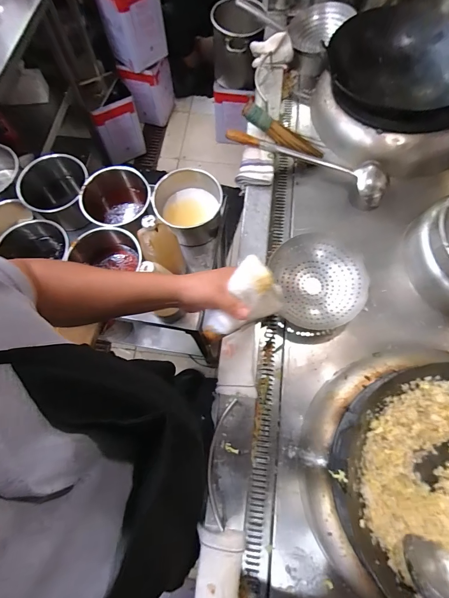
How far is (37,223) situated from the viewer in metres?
0.761

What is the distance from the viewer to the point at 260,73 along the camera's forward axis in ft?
3.616

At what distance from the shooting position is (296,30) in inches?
46.93

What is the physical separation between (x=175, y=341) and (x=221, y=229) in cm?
63.7

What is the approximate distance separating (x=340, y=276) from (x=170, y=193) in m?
0.512

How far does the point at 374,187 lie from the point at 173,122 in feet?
5.336

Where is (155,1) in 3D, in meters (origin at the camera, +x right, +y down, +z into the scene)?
(-0.317, -1.373, 1.424)

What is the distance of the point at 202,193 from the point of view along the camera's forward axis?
0.856 m

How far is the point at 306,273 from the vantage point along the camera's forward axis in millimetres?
857

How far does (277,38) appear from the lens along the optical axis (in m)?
1.063

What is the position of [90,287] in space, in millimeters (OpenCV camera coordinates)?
(-192, -16, 442)

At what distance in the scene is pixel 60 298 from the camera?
1.448ft

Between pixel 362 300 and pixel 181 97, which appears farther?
pixel 181 97

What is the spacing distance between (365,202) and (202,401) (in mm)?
1062

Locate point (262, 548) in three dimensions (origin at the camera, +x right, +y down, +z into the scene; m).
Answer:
(0.084, 0.555, 0.687)

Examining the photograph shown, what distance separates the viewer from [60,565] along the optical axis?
0.636ft

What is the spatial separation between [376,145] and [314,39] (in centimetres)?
58.9

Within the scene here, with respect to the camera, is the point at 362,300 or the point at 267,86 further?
the point at 267,86

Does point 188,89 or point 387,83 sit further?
point 188,89

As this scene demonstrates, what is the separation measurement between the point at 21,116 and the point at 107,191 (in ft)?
2.910

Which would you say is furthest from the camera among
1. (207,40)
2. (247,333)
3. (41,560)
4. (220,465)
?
(207,40)

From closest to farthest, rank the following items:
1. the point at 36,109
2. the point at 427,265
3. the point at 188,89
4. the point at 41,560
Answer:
the point at 41,560 < the point at 427,265 < the point at 36,109 < the point at 188,89

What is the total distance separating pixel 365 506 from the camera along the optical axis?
560mm
